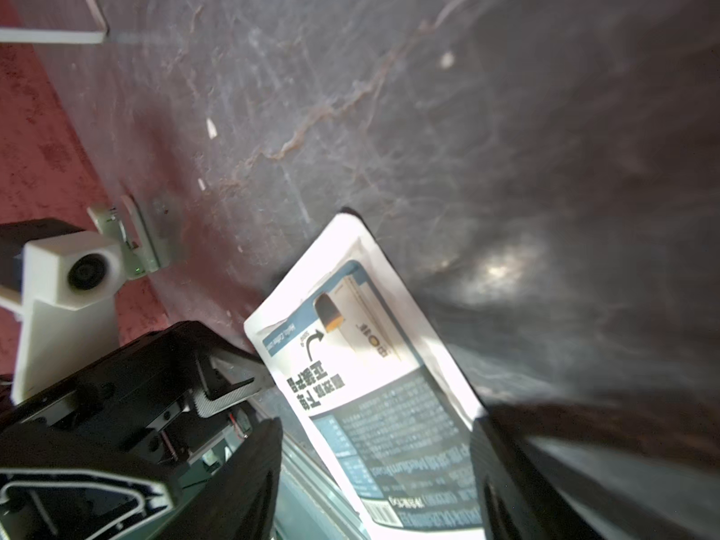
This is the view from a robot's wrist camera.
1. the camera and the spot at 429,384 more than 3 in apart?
yep
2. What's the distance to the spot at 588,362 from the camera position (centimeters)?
6.3 cm
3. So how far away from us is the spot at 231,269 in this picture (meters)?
0.210 m
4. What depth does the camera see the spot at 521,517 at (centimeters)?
6.4 cm
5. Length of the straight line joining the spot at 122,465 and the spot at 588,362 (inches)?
6.8 in
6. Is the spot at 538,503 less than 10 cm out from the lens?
yep
